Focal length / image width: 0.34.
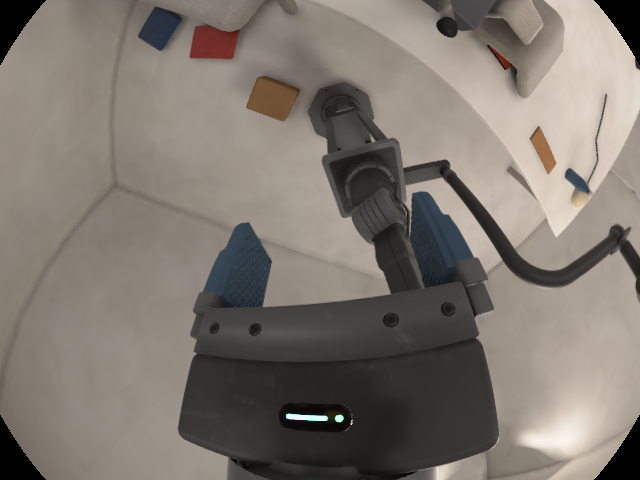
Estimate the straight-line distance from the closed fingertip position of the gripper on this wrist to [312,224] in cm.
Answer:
168.6

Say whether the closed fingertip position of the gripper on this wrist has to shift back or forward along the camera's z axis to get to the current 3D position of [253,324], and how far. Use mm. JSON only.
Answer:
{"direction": "back", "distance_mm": 63}

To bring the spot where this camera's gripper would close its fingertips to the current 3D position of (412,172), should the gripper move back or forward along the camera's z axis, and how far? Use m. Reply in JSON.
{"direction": "forward", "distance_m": 0.394}

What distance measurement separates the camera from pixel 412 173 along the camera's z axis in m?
0.53

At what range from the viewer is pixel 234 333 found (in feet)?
0.22

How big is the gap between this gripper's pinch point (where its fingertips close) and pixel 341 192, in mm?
437

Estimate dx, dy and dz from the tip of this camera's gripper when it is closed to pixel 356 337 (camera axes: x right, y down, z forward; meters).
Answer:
(0.002, 0.033, -0.074)

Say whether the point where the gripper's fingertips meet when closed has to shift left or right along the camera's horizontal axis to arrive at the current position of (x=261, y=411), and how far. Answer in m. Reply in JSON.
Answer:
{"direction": "left", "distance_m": 0.024}

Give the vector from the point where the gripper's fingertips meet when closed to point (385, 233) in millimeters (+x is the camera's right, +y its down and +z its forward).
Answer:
(110, -6, 251)

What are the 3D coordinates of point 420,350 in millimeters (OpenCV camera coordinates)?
(27, 30, 50)

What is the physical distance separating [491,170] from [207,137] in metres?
2.20

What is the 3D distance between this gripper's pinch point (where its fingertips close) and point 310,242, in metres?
1.83

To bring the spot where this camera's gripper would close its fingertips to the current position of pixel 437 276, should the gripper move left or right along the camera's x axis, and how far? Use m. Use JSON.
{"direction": "right", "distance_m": 0.043}

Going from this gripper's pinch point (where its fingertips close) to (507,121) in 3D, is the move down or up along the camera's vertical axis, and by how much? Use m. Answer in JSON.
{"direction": "up", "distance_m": 0.426}

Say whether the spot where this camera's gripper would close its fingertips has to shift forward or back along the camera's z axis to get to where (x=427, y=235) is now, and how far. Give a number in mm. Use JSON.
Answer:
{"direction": "back", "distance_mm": 37}

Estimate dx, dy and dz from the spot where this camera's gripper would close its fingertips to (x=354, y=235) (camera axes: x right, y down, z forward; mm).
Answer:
(292, -34, 1762)

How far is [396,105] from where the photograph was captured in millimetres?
1125

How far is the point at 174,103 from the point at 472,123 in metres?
2.06

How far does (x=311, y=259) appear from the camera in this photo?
2049mm

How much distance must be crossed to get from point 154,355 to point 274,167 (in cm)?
145.8
